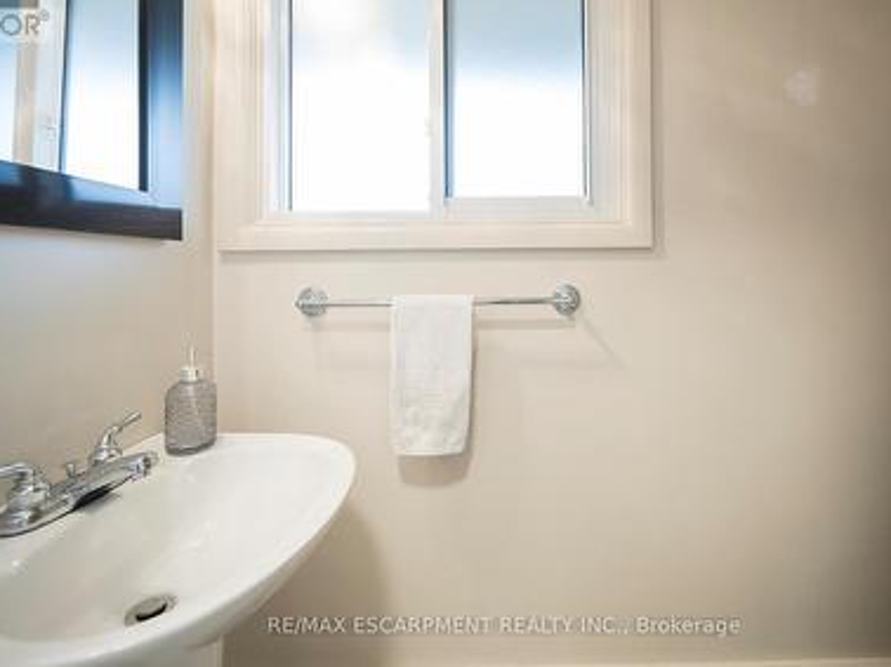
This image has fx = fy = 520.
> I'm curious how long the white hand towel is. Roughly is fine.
34 centimetres.
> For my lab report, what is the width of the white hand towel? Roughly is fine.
17 centimetres.
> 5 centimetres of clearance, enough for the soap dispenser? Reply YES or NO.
NO.
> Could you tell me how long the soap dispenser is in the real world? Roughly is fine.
18 centimetres.
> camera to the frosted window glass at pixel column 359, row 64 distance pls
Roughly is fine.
123 centimetres.
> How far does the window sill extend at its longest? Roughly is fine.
96 centimetres.
